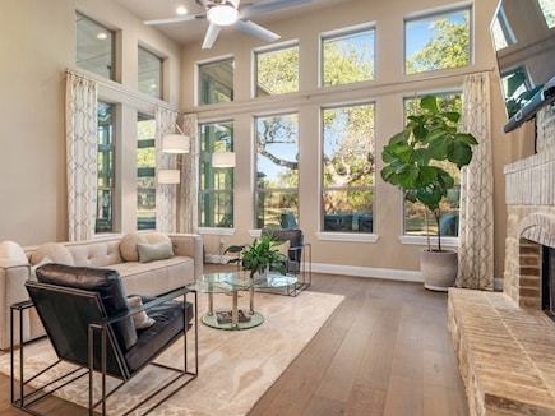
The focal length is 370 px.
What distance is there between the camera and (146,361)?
6.88 feet

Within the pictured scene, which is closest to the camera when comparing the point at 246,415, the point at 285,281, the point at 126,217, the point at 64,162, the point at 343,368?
the point at 246,415

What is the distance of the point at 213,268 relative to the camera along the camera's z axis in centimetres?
644

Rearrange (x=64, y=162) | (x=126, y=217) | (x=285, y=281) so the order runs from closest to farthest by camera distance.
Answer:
(x=285, y=281) < (x=64, y=162) < (x=126, y=217)

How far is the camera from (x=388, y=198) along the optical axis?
598 centimetres

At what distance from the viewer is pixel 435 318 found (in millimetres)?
4043

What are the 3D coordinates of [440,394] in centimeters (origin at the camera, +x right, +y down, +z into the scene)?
(98, 115, 247)

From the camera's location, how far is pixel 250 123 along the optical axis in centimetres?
680

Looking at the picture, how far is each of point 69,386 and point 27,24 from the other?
176 inches

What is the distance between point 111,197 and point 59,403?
4.46 metres

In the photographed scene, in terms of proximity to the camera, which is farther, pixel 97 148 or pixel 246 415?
pixel 97 148

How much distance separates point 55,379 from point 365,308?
3.14 meters

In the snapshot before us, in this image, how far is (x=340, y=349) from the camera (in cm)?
313

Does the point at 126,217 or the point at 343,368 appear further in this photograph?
the point at 126,217

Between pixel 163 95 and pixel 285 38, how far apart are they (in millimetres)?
2549

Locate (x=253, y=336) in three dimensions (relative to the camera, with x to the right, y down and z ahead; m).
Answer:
(-0.23, 1.12, 3.27)

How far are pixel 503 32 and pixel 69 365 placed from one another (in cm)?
428

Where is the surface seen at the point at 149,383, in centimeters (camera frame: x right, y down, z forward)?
(-84, 114, 235)

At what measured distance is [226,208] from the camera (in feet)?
23.4

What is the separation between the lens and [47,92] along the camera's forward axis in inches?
181

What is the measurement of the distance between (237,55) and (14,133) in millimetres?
4115

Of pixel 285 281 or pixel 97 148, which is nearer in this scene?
pixel 285 281

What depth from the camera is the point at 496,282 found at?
543cm
